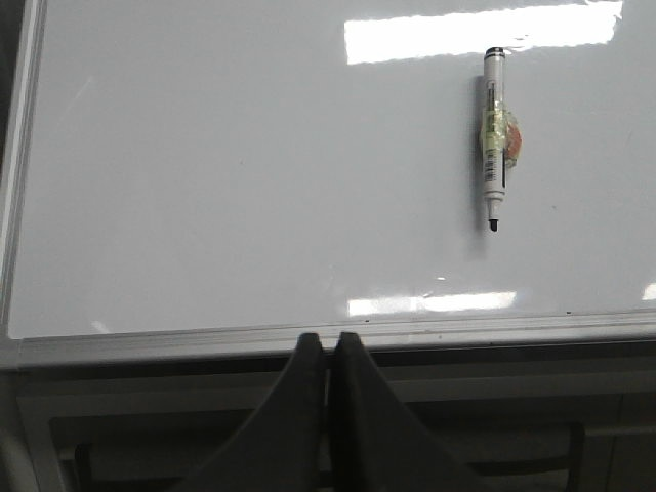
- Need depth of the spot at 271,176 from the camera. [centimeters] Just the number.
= 36.8
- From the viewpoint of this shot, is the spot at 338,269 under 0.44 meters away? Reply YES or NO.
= YES
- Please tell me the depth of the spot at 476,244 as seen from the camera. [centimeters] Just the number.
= 35.8
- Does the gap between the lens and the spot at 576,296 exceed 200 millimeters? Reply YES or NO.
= YES
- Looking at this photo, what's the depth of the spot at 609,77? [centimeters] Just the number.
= 39.1
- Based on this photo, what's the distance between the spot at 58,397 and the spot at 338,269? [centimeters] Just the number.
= 21.8
